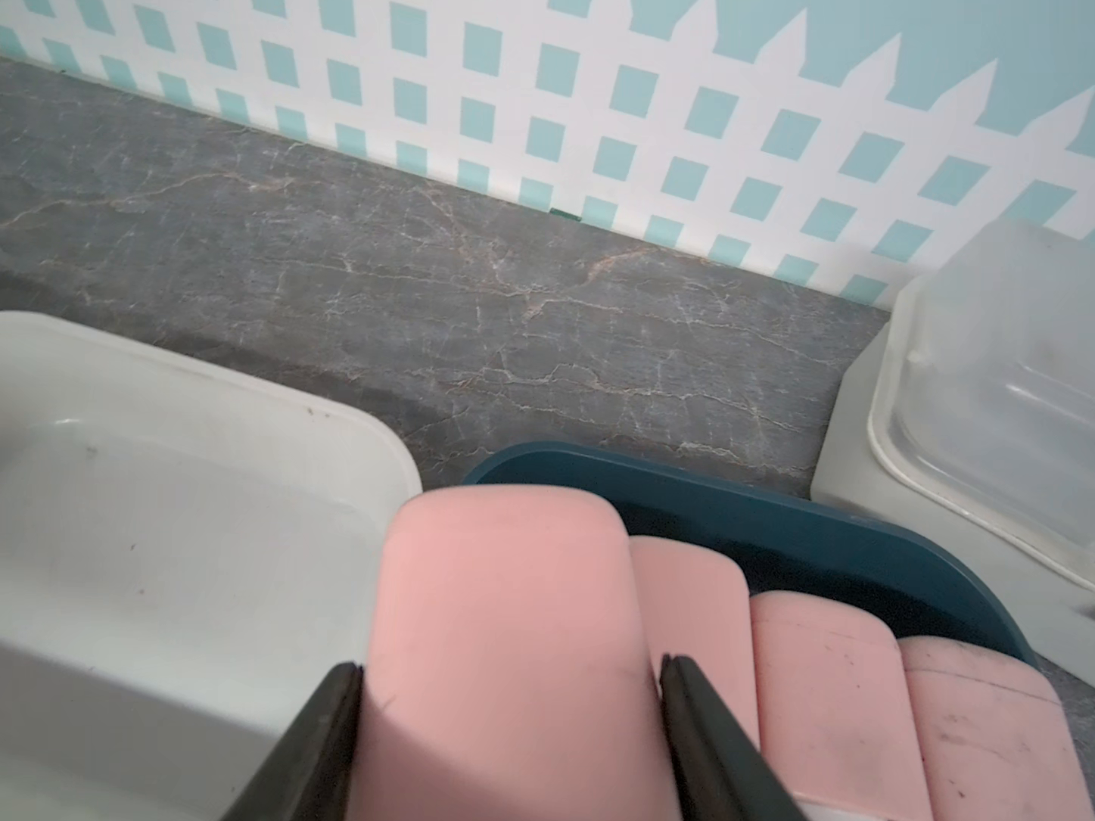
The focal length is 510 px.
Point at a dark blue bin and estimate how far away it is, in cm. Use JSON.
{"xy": [805, 548], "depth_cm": 24.7}
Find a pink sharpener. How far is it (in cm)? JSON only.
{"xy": [513, 762], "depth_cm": 7.6}
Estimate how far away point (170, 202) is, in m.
0.385
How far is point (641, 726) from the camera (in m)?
0.083
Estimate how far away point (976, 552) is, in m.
0.250
